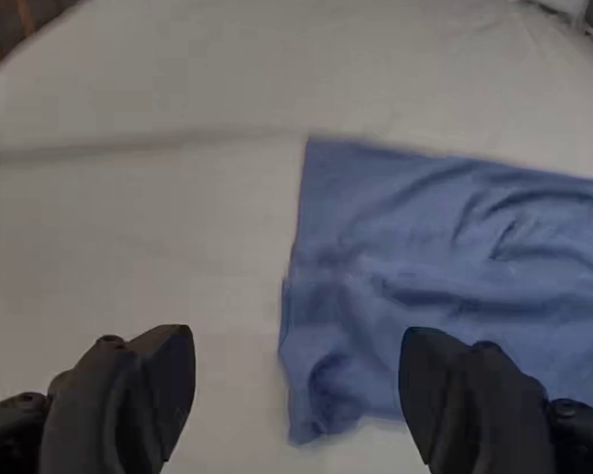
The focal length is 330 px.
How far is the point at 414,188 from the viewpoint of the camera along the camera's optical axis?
0.324 meters

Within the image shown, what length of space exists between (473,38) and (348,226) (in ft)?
2.021

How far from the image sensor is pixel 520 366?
22.9cm

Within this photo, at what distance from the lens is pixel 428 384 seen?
0.088 metres

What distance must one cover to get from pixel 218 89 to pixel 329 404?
40.6cm

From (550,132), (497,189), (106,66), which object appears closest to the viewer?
(497,189)

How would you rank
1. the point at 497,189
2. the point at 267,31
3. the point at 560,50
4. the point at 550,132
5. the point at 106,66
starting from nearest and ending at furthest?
the point at 497,189
the point at 550,132
the point at 106,66
the point at 267,31
the point at 560,50

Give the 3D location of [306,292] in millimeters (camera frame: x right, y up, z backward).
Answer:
(9, -47, -271)

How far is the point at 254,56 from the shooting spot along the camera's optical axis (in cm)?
47.3

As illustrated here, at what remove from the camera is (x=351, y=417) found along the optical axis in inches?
8.62

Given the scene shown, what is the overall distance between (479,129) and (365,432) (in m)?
0.397

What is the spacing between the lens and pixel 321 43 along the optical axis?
0.502 metres

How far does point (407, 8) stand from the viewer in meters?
0.643

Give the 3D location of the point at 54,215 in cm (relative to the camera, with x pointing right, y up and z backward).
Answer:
(-26.9, 1.4, -30.1)

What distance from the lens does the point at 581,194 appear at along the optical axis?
32.5 centimetres

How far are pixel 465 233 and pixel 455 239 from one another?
0.052 ft

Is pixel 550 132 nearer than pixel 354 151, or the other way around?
pixel 354 151

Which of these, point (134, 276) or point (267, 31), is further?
point (267, 31)

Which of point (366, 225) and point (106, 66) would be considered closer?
point (366, 225)

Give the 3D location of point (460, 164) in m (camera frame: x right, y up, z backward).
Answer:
(0.193, 0.081, -0.347)

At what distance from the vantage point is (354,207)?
1.034 feet

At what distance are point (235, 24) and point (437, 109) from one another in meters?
0.428

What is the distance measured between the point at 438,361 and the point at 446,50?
0.634 metres
